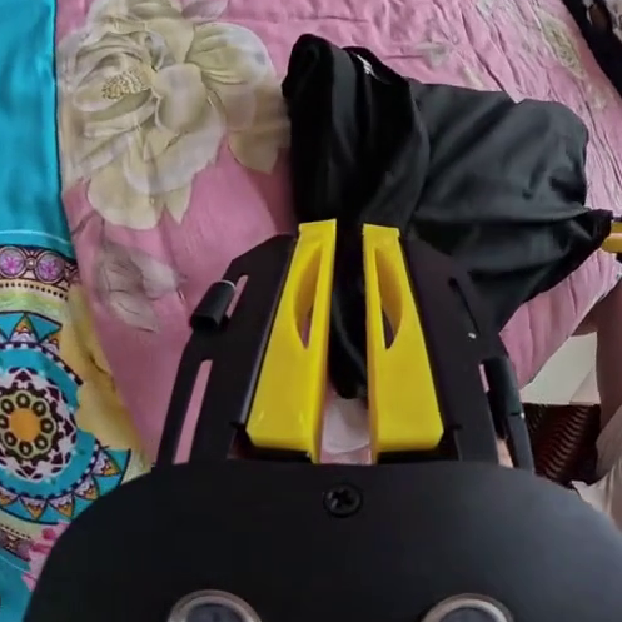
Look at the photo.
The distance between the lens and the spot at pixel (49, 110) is 165 mm.
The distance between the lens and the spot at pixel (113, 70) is 177 mm.
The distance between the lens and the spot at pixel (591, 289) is 396 mm.
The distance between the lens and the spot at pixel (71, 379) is 175 mm.
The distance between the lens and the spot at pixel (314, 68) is 185 mm.
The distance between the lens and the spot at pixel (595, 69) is 505 mm.
